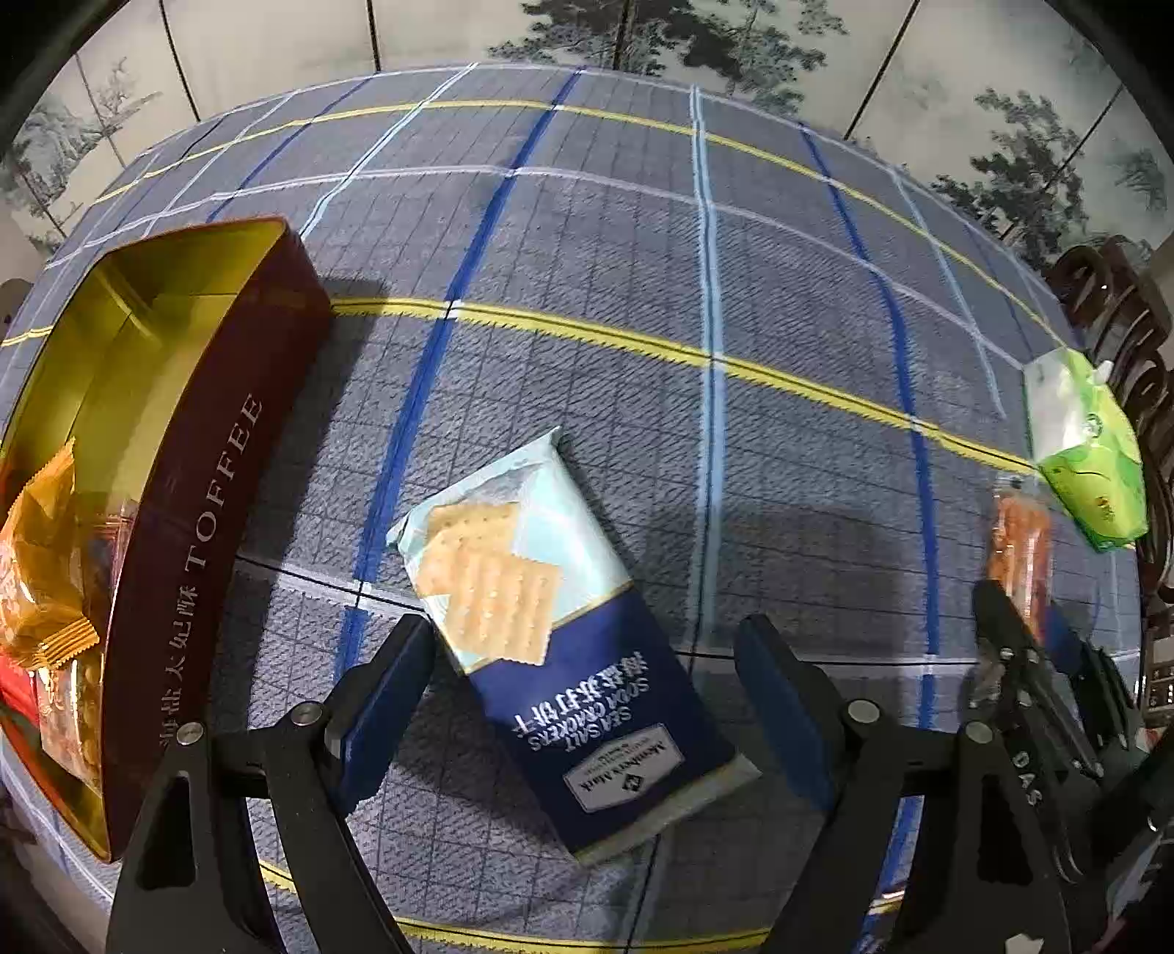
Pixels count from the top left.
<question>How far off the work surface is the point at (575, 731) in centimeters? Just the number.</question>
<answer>1.6</answer>
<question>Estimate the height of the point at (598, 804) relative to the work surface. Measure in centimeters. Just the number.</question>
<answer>1.6</answer>
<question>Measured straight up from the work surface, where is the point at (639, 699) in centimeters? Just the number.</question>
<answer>1.6</answer>
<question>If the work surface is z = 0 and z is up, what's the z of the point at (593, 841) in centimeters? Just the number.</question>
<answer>1.5</answer>
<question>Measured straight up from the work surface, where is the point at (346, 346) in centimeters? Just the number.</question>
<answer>0.0</answer>
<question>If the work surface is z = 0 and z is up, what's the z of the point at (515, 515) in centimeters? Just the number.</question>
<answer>1.6</answer>
